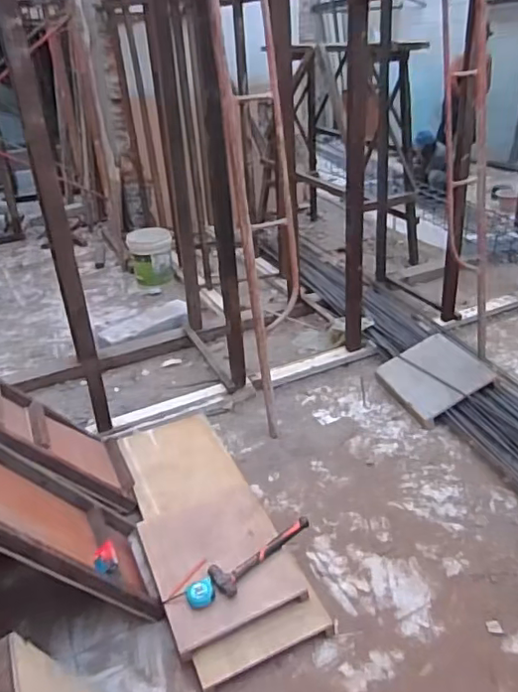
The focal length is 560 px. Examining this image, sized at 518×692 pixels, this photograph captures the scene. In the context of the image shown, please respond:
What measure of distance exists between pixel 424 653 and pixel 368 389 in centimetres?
129.2

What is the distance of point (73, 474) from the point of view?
1952 millimetres

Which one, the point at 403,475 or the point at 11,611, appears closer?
the point at 11,611

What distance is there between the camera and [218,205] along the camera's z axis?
88.22 inches

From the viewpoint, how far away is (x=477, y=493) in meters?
2.124

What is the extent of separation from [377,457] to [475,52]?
6.100 feet

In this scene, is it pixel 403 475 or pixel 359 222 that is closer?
pixel 403 475

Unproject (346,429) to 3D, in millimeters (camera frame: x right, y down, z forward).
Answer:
(395, 371, 2484)

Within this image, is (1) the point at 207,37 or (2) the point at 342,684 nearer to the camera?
(2) the point at 342,684

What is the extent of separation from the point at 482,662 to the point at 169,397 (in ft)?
5.729

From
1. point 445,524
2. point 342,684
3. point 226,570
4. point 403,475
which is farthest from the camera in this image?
point 403,475

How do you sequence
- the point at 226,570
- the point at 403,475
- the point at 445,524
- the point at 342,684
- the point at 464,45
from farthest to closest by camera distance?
the point at 464,45, the point at 403,475, the point at 445,524, the point at 226,570, the point at 342,684

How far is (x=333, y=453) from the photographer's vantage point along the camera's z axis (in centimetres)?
234.1

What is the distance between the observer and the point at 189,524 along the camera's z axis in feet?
6.407

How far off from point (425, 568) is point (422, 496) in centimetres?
32.3

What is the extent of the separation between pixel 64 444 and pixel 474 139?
227.2 cm

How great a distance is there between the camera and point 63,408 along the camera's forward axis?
9.116ft

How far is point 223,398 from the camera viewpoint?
263.2cm

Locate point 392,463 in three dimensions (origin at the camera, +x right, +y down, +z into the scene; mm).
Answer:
(546, 475, 2261)

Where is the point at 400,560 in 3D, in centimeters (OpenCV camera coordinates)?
(47.8, 71.9, 187.8)

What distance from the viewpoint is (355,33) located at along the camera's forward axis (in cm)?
222.2

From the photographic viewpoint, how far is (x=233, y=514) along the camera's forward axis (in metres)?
1.988

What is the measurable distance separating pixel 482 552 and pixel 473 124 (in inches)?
75.10
